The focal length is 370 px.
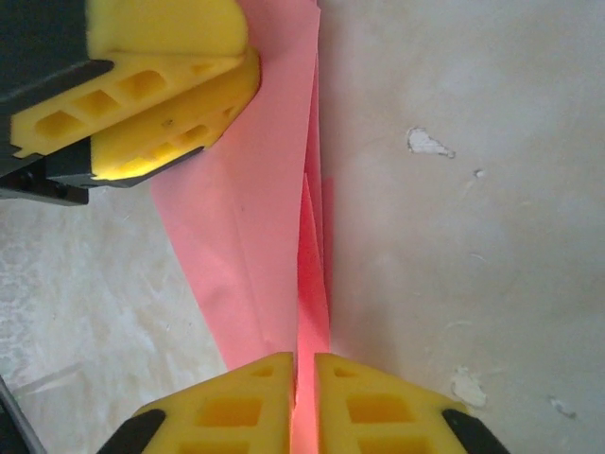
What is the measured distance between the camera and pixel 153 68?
8.3 centimetres

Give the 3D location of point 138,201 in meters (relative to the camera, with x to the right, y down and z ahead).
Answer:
(-0.078, -0.014, 0.177)

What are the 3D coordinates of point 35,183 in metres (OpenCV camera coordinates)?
(-0.086, -0.016, 0.119)

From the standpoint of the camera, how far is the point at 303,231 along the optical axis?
10.8cm

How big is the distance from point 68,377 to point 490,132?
0.26 metres

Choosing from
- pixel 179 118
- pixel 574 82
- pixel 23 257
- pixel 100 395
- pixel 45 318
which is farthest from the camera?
pixel 23 257

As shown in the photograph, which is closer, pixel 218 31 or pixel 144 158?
pixel 218 31

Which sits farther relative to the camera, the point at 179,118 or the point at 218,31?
the point at 179,118

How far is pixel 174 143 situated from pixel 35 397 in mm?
256

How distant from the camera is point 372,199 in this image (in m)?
0.10

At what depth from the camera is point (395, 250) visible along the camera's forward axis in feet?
0.30

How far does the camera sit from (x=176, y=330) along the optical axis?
15.1 cm

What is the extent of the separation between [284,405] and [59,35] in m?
0.08

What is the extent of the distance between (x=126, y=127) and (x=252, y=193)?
4.3 centimetres

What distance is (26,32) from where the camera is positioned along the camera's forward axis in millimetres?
72

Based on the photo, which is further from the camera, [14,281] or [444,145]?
[14,281]

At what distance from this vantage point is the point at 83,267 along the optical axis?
0.719 ft

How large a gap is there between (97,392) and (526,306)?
0.693 ft

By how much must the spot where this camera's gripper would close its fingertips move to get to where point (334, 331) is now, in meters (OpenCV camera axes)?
(0.008, -0.008, 0.007)

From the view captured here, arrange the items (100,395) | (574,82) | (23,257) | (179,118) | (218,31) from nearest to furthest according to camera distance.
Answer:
1. (574,82)
2. (218,31)
3. (179,118)
4. (100,395)
5. (23,257)

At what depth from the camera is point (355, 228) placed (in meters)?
0.10

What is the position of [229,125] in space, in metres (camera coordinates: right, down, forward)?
(-0.026, -0.037, 0.129)

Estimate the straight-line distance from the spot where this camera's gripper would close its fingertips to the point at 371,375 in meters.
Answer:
0.02

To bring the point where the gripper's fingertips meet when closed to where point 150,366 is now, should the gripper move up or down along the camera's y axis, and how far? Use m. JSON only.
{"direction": "down", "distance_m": 0.024}

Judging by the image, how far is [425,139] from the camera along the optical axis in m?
0.09

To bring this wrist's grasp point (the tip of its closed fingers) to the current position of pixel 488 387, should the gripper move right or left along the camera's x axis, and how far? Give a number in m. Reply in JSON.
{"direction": "right", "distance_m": 0.037}

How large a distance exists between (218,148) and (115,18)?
61mm
